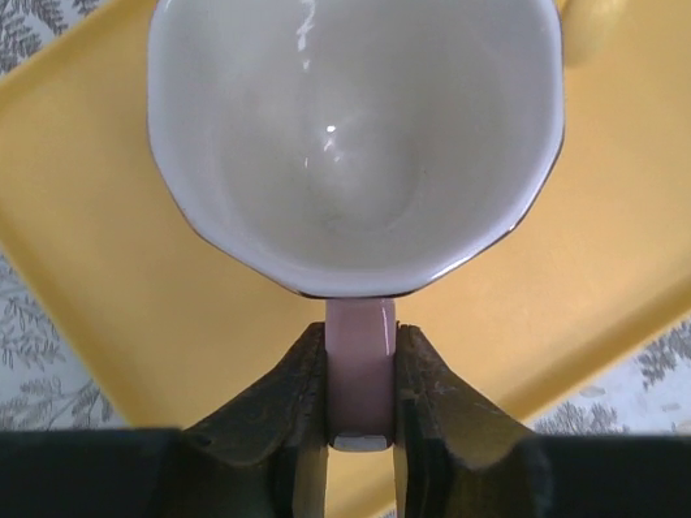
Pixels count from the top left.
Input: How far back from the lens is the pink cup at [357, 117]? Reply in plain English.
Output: Looks like 14.7 centimeters.
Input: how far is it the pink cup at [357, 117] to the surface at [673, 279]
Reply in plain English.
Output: Estimated: 15.2 centimeters.
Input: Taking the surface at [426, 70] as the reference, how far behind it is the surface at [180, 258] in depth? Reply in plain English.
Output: By about 9.9 centimeters.
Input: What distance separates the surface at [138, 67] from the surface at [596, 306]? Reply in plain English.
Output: That's roughly 20.5 centimeters.
